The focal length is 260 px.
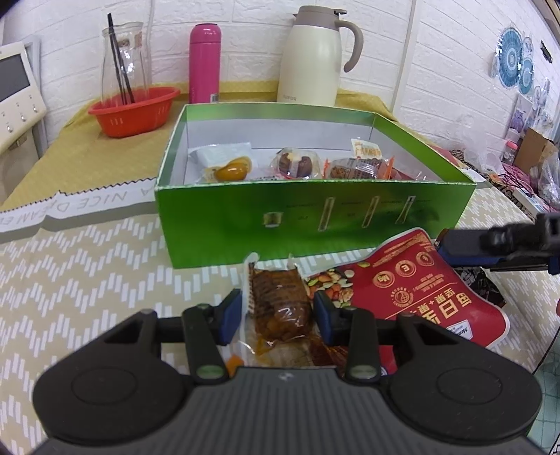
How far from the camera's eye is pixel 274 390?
0.053 meters

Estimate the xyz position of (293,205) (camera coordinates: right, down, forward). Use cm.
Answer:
(0.3, -1.8, 16.8)

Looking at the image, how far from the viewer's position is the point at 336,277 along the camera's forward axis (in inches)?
7.01

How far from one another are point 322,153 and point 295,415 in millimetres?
360

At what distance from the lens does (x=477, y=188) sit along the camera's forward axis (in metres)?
0.385

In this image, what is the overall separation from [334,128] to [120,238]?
0.312 metres

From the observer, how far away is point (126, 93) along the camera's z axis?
0.361 metres

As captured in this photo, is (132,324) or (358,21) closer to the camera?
(132,324)

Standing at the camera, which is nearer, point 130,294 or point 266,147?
point 130,294

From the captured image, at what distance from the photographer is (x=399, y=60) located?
59.1 cm

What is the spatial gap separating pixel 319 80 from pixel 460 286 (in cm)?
47.7

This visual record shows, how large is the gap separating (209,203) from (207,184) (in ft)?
0.040

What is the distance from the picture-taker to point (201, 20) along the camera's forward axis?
39.9cm

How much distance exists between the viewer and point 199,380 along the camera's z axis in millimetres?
55

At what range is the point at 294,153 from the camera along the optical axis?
266 millimetres

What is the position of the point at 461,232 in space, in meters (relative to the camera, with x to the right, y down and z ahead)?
(0.112, 0.000, 0.143)

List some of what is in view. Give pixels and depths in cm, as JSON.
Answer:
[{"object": "wrapped snacks", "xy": [298, 162], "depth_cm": 26.0}]
